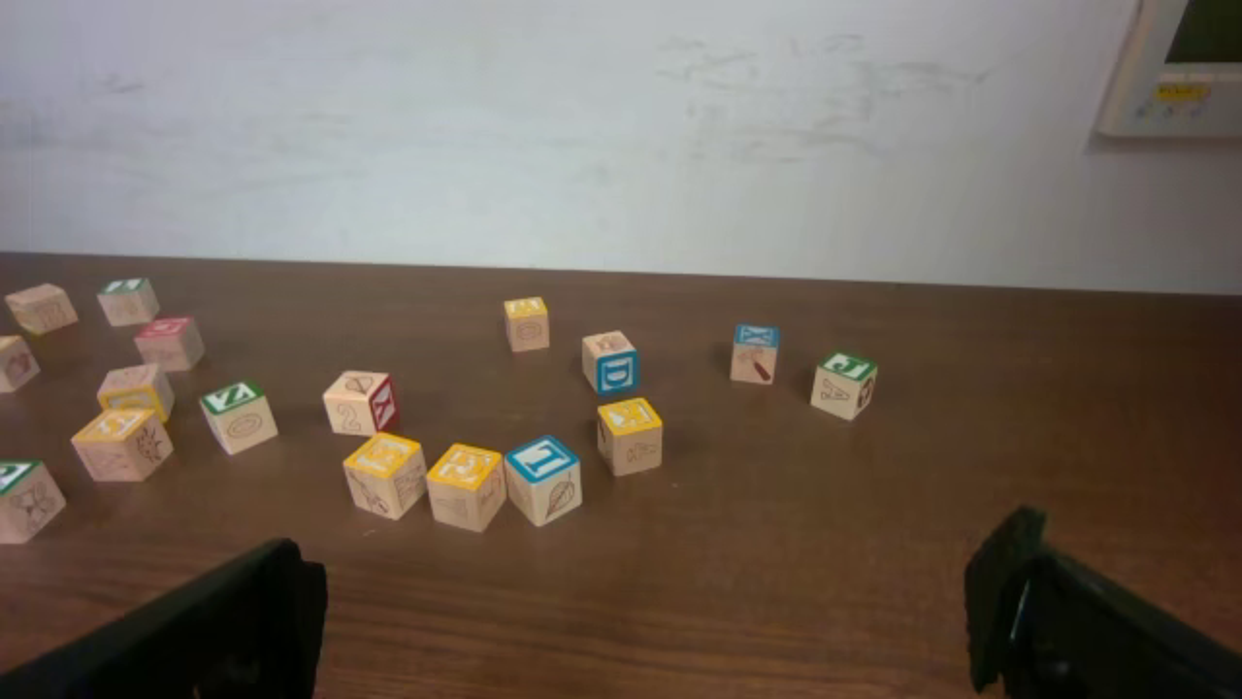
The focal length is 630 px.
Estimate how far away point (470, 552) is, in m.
0.320
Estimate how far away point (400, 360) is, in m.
0.491
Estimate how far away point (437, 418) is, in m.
0.423
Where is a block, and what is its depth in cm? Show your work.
Pixel: (468, 492)
Edge pixels: (427, 477), (504, 496)
Span in the image = √((504 - 427)² + (496 - 477)²) = 79 px
Real span ≈ 4.2 cm
Depth = focal length × real span / span in the image = 630 × 4.2 / 79 = 33.5 cm
